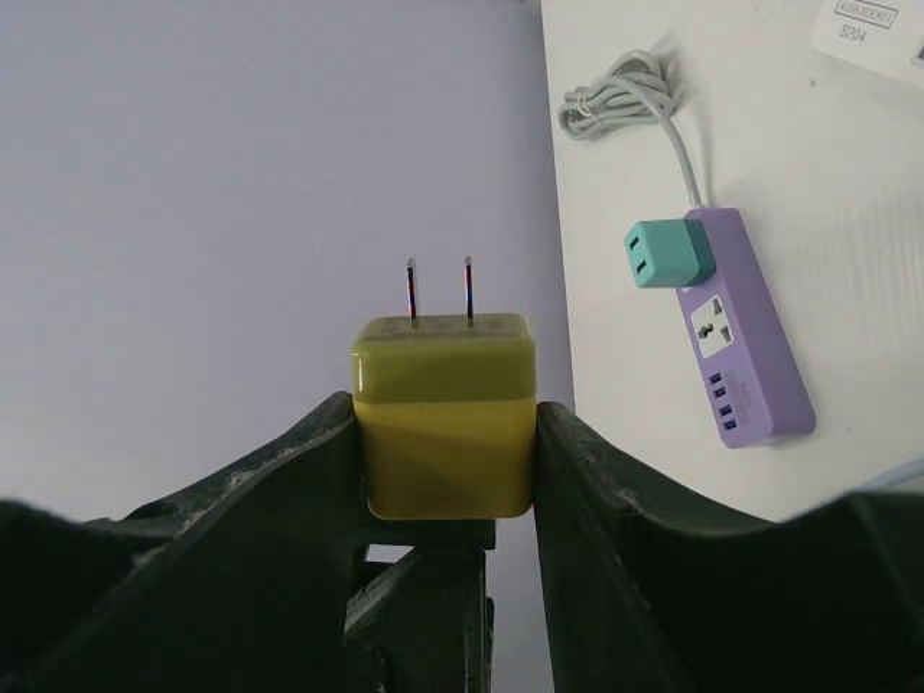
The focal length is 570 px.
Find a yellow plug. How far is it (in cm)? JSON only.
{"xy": [443, 383], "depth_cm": 11.9}
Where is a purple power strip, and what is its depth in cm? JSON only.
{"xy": [755, 389], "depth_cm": 33.1}
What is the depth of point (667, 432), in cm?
47.6
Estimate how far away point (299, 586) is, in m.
0.083
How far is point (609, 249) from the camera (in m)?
0.553
